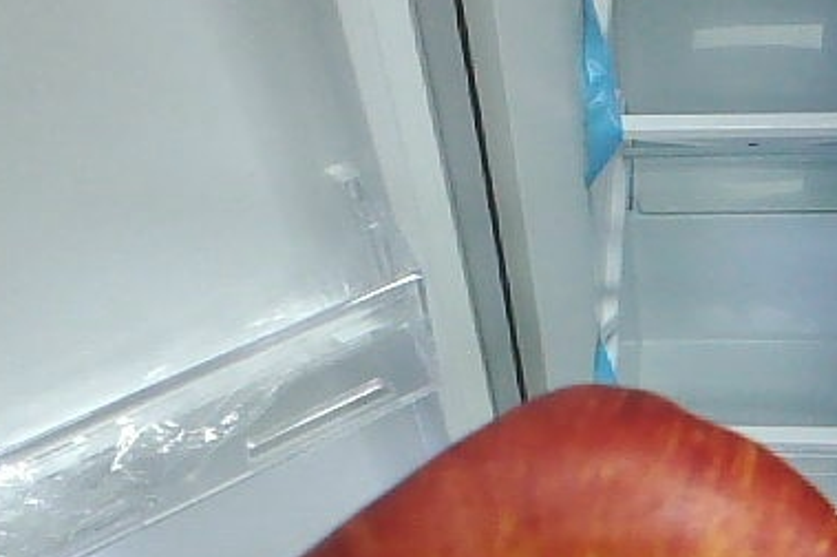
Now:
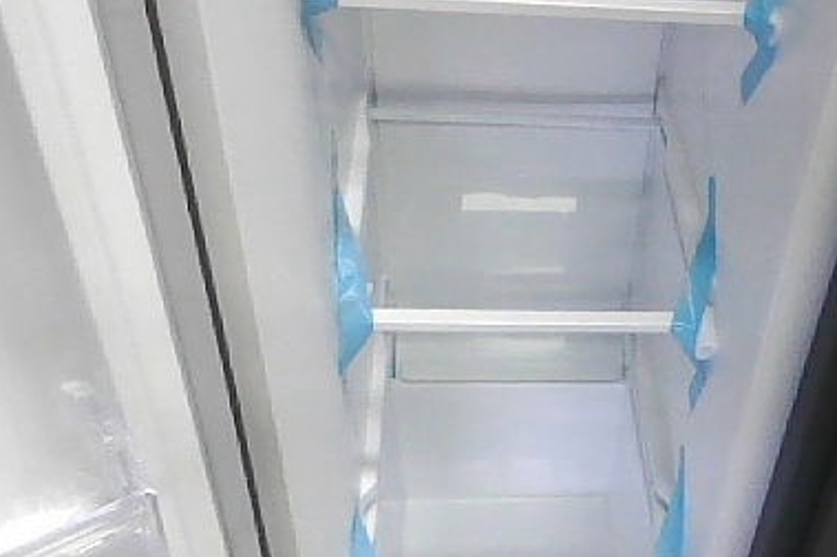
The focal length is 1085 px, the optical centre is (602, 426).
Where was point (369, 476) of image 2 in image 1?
[610, 305]
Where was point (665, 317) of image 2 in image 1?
out of view
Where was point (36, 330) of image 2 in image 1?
[302, 107]
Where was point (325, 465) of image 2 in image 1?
[572, 284]
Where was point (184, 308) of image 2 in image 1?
[443, 88]
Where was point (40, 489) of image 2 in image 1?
[309, 281]
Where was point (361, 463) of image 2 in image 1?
[602, 290]
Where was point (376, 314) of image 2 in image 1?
[625, 121]
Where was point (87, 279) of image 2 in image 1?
[350, 43]
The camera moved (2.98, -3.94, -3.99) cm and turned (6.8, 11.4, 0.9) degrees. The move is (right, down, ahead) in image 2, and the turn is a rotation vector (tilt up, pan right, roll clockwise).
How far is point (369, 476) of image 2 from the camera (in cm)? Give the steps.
Same point in image 1: (610, 305)
Lens distortion: small
With the camera's turn undone = (610, 305) rotated by (-6.8, -11.4, -0.9) degrees = (391, 435)
Disparity in y = 435 − 476 = -41 px
Pixels from centre = 435 − 426 = 9 px
Depth = (focal length × move down − pixels from centre × move ahead) / disparity = (1085 × (-3.94) − 9 × (-3.99)) / (-41) = (-4274.9 − (-35.91)) / (-41) = -4238.99 / (-41) = 103.4 cm
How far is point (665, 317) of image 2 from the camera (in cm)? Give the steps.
Same point in image 1: out of view, so can't triangulate
Depth by eye ≈ 86.4 cm
